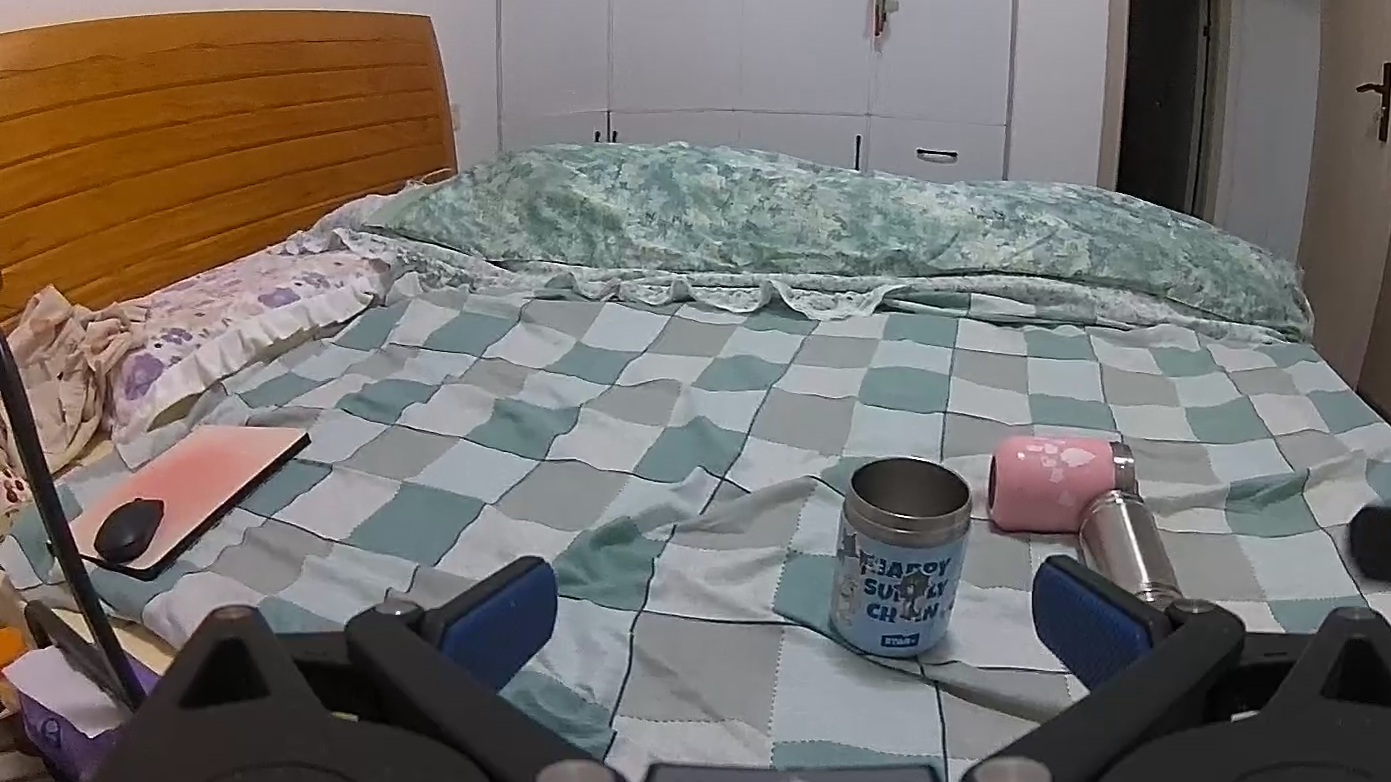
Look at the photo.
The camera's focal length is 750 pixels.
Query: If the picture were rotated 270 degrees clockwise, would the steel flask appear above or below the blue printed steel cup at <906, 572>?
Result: above
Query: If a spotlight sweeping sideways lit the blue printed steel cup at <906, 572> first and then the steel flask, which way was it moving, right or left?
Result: right
